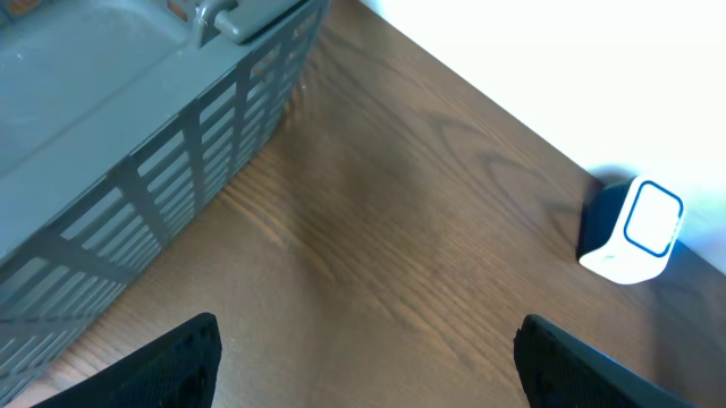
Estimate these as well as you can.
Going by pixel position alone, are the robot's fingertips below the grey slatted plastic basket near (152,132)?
Yep
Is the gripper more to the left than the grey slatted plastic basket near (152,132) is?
Nope
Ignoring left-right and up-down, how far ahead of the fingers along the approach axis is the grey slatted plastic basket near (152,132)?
Approx. 0.039m
